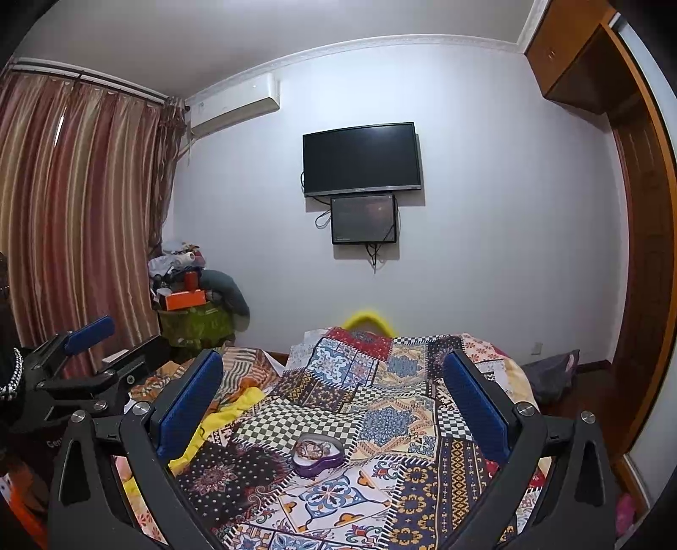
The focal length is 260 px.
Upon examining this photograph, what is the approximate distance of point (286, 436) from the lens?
48.7 centimetres

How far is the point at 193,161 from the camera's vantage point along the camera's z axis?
6.362ft

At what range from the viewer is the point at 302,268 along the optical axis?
5.791ft

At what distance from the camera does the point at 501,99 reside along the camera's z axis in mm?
1165

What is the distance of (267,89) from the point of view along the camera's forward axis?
1.498 metres

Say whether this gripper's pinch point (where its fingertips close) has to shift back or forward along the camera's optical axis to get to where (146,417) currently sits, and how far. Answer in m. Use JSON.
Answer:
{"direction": "back", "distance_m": 0.066}

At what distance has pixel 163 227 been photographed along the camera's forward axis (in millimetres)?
1995

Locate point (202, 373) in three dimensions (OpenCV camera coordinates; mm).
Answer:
(-52, 38, 93)

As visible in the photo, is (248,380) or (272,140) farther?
(272,140)

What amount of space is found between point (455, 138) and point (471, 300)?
1035 millimetres

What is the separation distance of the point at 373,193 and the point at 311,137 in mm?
564

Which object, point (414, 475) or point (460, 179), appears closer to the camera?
point (414, 475)

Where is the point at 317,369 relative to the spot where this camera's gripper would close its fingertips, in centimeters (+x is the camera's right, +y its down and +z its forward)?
(-4.1, 24.0, 64.1)

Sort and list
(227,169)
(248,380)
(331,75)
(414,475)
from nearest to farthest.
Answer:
(414,475)
(248,380)
(331,75)
(227,169)

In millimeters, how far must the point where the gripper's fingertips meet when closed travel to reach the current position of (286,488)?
393

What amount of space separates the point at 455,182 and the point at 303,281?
1.191 metres

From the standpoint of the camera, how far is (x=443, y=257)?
58.28 inches

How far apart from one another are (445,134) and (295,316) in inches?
63.09

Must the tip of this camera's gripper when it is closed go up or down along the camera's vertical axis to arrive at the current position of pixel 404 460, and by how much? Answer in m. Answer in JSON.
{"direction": "down", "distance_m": 0.276}

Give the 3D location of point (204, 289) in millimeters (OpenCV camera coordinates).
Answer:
(-864, 67, 1657)

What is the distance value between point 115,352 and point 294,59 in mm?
2584

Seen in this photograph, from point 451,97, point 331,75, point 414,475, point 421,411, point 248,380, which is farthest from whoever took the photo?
point 331,75

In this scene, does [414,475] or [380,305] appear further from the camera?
[380,305]

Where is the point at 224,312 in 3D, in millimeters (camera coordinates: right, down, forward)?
(-788, 239, 1827)

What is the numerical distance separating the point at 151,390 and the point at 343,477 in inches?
35.30

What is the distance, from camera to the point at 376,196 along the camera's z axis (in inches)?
58.29

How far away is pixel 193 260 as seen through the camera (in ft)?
5.566
